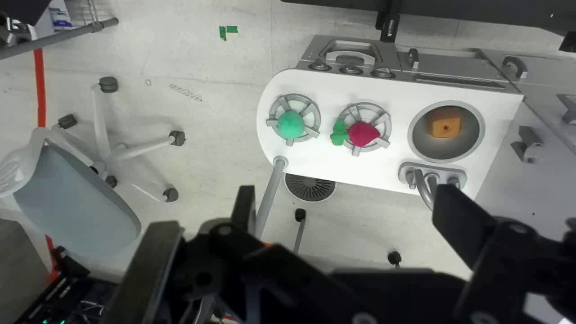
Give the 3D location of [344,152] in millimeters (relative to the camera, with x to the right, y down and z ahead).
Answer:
(147, -27, 864)

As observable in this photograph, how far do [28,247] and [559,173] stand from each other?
2.963 metres

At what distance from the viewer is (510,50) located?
1048 mm

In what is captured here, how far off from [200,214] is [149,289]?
5.871 ft

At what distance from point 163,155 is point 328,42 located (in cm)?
103.9

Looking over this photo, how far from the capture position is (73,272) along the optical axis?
241.8 cm

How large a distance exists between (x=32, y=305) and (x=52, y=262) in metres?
0.298

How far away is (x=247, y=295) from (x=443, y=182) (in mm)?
827

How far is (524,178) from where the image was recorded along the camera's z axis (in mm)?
672

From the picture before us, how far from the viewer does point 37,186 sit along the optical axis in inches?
46.59

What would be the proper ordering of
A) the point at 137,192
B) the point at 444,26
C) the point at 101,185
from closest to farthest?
the point at 444,26 < the point at 101,185 < the point at 137,192

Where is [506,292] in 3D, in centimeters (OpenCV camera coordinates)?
(5.2, 3.1, 7.9)

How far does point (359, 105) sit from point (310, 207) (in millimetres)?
900

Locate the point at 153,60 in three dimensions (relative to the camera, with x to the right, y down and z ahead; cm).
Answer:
(-55.8, -42.2, 137.3)

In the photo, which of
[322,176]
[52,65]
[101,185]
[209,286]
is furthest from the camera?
[52,65]

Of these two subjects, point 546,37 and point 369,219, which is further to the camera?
point 369,219

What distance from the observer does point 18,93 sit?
5.389ft

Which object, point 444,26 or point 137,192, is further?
point 137,192

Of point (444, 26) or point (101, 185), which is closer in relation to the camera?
point (444, 26)

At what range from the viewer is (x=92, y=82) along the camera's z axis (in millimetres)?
1503

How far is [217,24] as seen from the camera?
1226mm

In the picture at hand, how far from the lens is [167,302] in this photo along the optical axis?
0.292 feet

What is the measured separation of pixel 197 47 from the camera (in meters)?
1.296
